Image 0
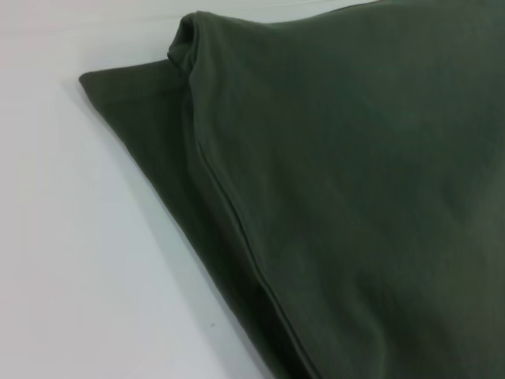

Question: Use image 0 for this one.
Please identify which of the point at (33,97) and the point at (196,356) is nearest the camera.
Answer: the point at (196,356)

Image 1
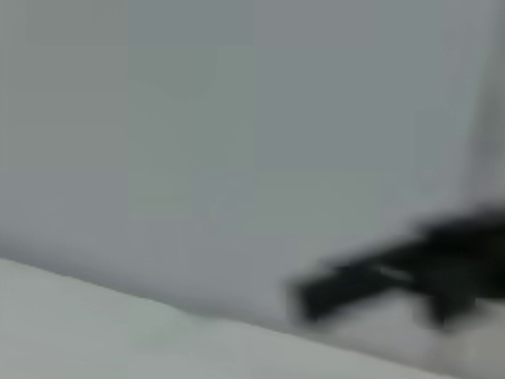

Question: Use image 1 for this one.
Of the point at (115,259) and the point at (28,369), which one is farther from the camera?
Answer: the point at (115,259)

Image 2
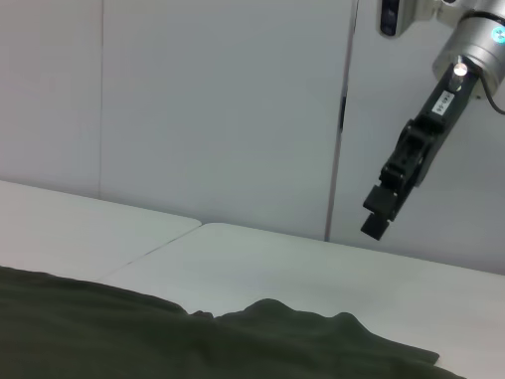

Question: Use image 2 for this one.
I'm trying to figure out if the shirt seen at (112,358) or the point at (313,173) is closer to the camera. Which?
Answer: the shirt seen at (112,358)

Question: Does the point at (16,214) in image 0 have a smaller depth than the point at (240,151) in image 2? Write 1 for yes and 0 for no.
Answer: 1

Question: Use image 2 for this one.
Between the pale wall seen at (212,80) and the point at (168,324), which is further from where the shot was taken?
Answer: the pale wall seen at (212,80)

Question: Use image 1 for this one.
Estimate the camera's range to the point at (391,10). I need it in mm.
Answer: about 847 mm

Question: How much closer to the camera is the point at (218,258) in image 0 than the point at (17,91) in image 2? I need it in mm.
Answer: 759 mm

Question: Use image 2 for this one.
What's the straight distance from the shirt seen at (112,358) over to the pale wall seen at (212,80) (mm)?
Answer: about 486 mm

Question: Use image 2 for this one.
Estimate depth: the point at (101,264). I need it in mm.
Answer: about 677 mm

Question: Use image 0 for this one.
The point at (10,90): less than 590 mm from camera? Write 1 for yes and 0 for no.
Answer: 1

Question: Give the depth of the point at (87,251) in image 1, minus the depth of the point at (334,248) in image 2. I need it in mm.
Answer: 153 mm

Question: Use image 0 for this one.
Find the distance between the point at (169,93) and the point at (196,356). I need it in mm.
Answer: about 136 mm

